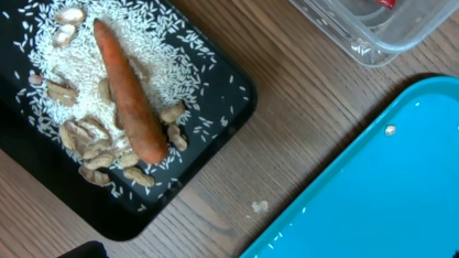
Q: I'd like to know the width of the carrot stick. (Unit: millimeters)
A: Close to 23 millimetres.
Q: What's the distance to the carrot stick from the camera position? (Unit: millimeters)
A: Maybe 299 millimetres.
Q: how long is the carrot stick
(Unit: millimeters)
A: 133 millimetres, roughly.
